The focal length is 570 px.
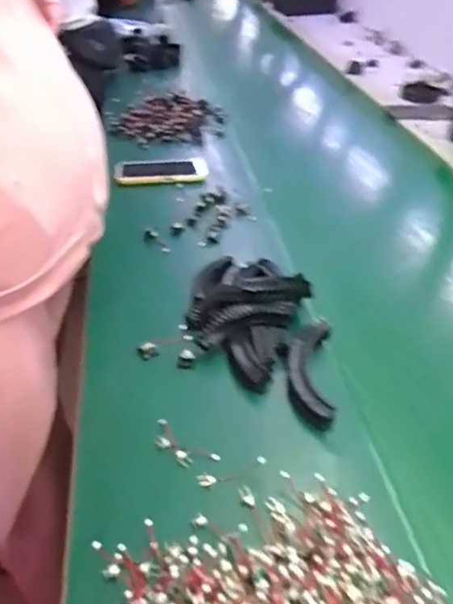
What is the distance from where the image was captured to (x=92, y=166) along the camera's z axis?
667mm

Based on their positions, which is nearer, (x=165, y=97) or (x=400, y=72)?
(x=165, y=97)

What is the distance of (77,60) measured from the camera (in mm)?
1669

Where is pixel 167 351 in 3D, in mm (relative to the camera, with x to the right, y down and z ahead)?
(-78, 58, 701)

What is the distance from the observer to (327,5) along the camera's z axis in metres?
2.448

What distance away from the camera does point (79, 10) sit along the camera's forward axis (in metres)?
1.562

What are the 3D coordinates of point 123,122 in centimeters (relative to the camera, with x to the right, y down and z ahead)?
(-25.0, -42.2, 129.3)

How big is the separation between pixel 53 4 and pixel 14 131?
1.348 ft

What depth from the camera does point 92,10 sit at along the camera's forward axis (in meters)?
1.613

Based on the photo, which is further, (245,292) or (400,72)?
(400,72)

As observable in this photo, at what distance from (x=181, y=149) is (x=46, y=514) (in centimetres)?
78.1

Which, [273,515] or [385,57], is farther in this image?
[385,57]

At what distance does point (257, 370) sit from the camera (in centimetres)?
67.7

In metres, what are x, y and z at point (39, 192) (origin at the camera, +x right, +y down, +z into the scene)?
(-0.212, -0.123, 0.608)

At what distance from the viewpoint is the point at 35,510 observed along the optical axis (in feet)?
2.762

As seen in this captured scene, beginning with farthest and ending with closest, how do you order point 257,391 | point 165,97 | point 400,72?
1. point 400,72
2. point 165,97
3. point 257,391

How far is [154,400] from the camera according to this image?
25.99 inches

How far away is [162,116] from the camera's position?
1.305 m

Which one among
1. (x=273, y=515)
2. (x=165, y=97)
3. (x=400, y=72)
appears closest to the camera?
(x=273, y=515)

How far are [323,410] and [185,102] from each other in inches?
38.13

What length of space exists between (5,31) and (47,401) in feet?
1.525

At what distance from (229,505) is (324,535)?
8.9 centimetres

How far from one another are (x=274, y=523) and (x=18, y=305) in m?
0.358
